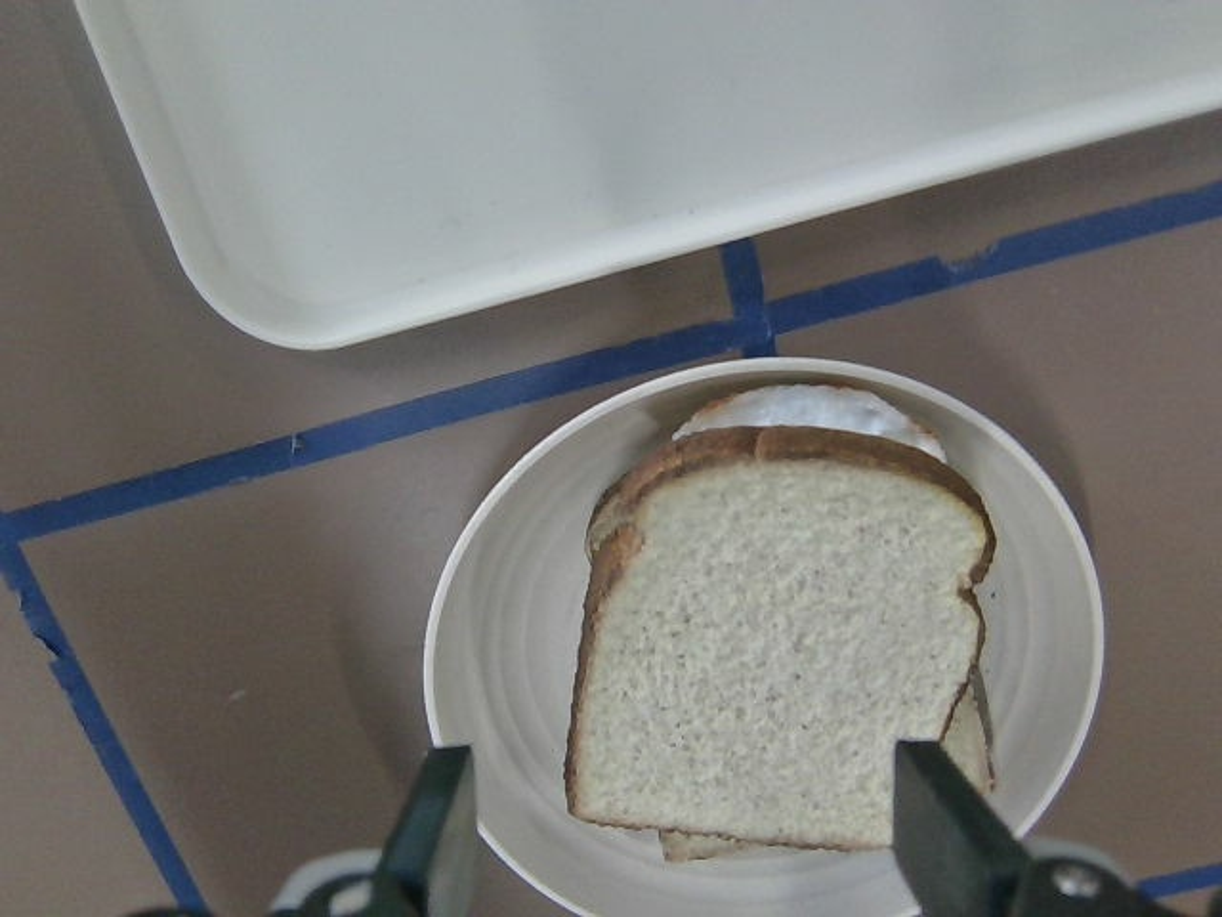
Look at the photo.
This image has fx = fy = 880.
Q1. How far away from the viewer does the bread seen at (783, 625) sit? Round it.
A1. 23 cm

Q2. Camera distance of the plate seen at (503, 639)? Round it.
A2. 27 cm

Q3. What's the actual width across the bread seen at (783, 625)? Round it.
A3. 10 cm

